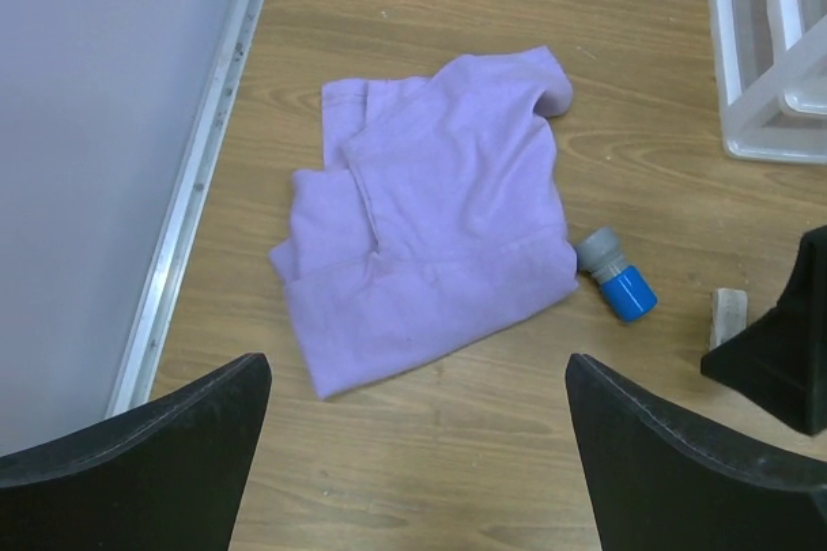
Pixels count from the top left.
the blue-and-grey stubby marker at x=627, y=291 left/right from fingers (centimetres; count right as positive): 13.3
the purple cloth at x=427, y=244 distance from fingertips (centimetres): 21.0
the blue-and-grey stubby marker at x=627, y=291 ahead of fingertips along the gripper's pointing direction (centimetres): 15.1
